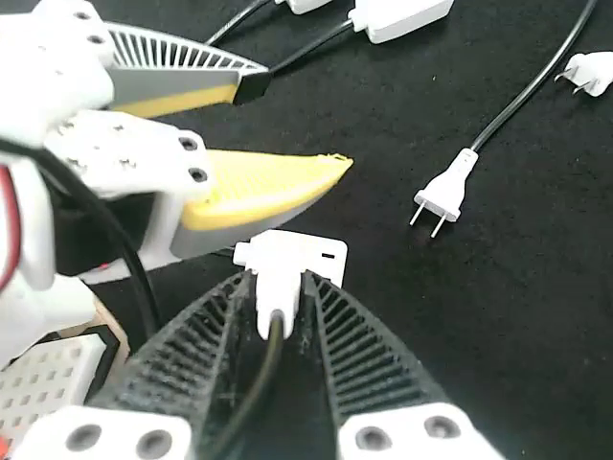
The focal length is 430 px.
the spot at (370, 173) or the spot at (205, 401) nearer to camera the spot at (205, 401)
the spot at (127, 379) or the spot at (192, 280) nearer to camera the spot at (127, 379)
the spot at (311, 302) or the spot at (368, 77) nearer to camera the spot at (311, 302)
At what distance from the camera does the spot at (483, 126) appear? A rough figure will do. 24cm
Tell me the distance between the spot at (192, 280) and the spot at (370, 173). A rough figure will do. 11cm
